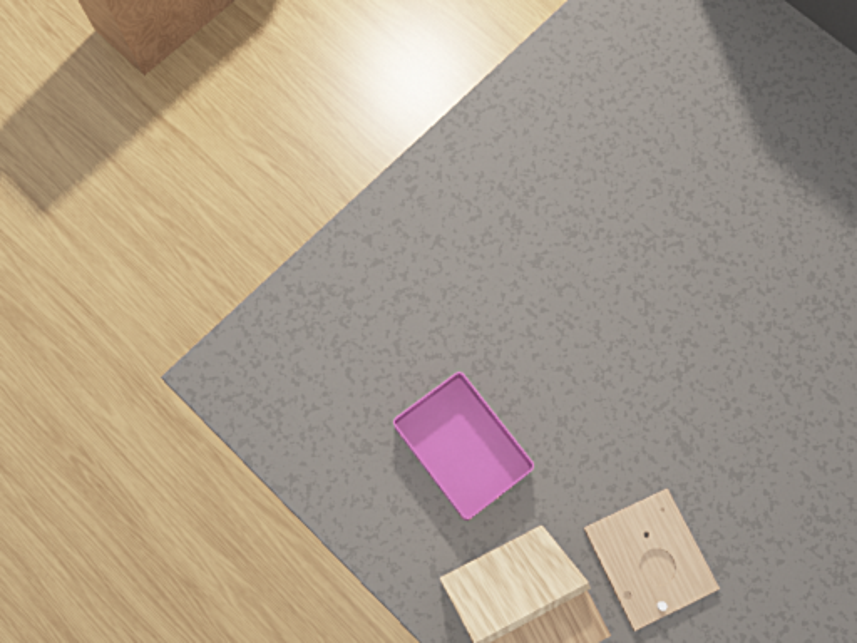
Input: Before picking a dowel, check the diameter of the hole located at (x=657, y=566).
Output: 4.2 centimetres
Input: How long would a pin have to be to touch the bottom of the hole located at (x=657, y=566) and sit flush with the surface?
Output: 0.5 centimetres
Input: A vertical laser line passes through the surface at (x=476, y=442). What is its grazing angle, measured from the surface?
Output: 90 degrees
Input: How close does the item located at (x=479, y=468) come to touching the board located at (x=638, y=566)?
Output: 8.8 centimetres
